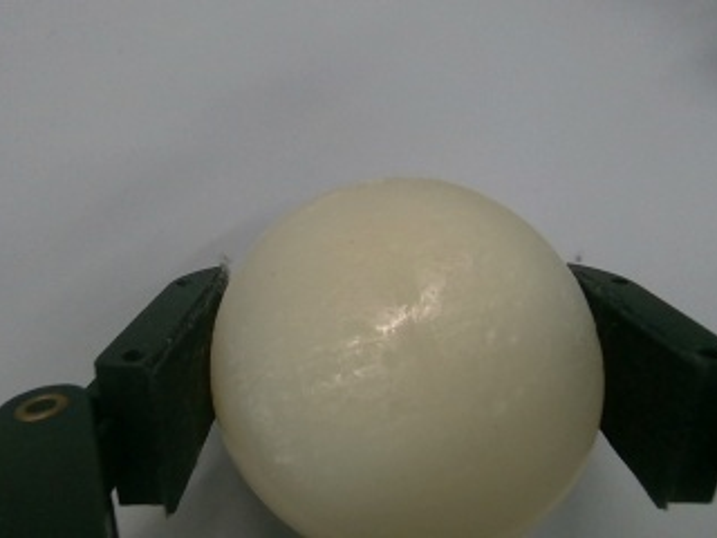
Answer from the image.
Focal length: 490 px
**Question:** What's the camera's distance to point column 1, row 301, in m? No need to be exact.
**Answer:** About 0.11 m.

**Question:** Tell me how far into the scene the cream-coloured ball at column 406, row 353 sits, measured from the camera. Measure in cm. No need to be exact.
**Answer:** About 7 cm.

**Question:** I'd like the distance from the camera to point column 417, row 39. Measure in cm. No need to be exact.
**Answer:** About 16 cm.

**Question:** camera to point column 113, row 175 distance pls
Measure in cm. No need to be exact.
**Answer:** About 13 cm.

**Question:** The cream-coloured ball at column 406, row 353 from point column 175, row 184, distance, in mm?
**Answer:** About 89 mm.

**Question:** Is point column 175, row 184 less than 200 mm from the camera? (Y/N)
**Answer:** Y.

